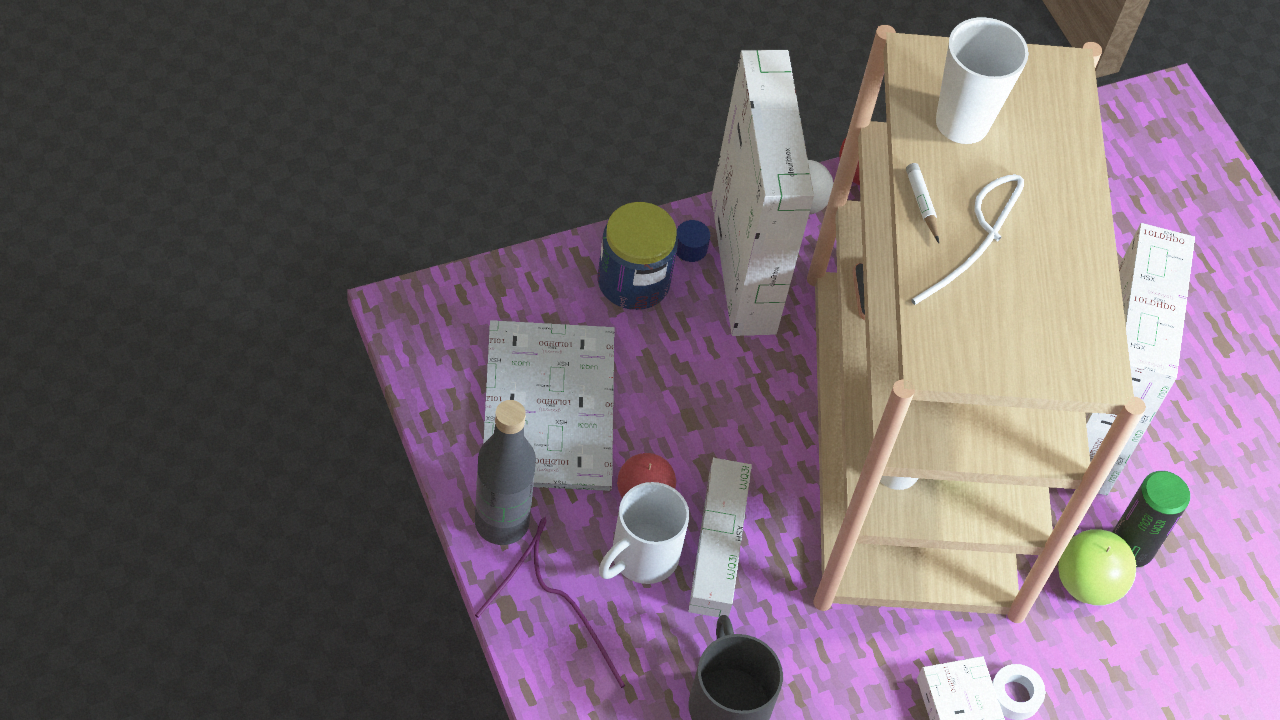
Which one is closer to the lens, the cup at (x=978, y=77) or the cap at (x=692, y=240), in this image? The cup is nearer the lens.
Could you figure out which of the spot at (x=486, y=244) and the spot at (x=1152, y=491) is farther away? The spot at (x=486, y=244) is farther.
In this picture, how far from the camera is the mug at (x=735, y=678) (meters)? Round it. Maybe 2.2 m.
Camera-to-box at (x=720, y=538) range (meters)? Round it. The camera is 2.2 m from the box at (x=720, y=538).
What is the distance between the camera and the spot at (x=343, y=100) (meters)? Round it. Depth: 3.4 m.
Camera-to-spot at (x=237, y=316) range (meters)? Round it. 3.1 m from the camera.
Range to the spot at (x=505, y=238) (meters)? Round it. I'd say 3.3 m.
